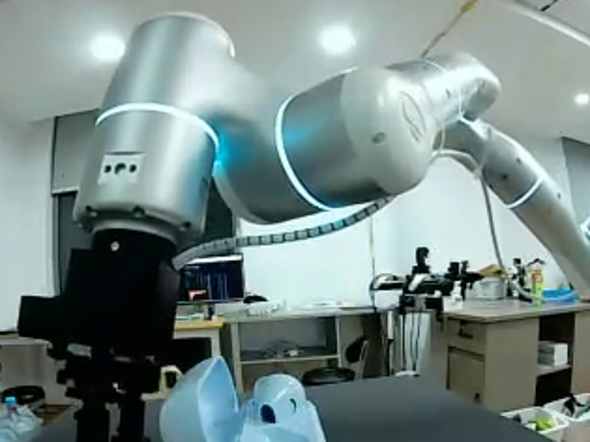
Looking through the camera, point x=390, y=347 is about 2.56 m away.
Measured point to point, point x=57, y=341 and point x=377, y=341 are 2.70 m apart.
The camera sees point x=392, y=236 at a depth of 3.09 m.
